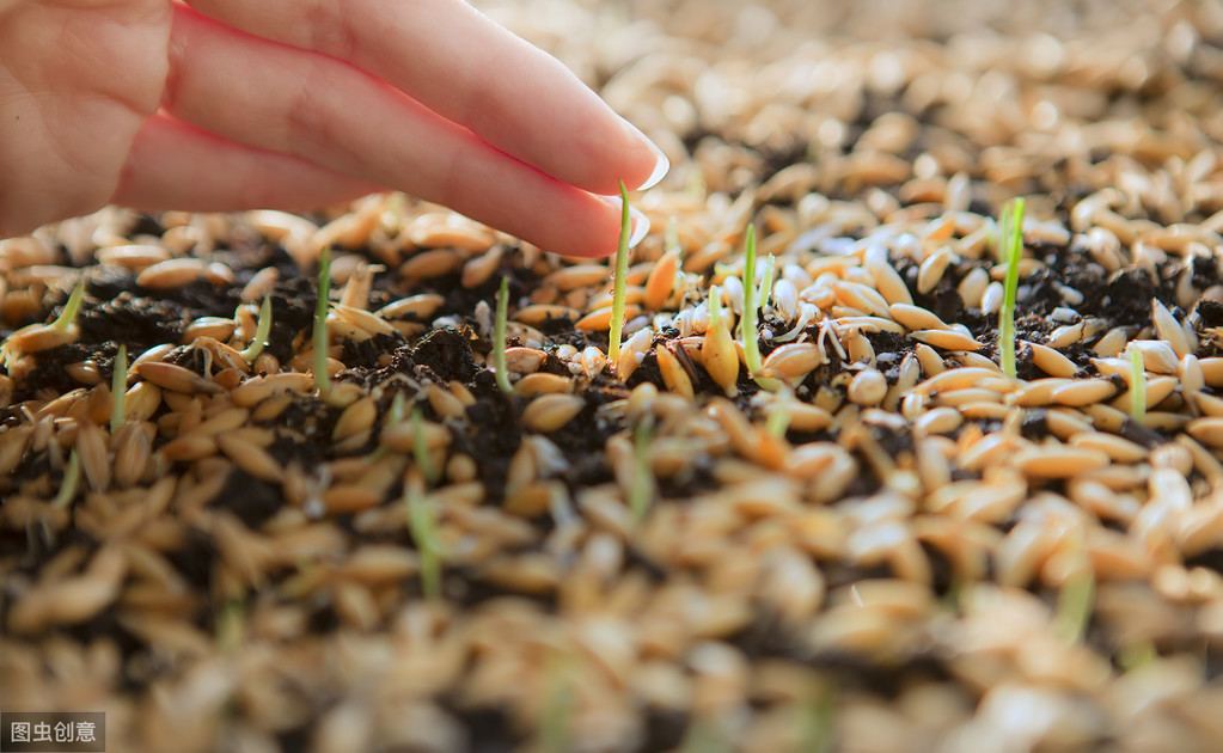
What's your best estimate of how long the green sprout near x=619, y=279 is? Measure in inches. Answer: 0.7
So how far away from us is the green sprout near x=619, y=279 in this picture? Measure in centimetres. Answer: 12.4
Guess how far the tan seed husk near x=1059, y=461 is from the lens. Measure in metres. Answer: 0.111
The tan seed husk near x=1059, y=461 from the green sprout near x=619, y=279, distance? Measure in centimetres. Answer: 4.4
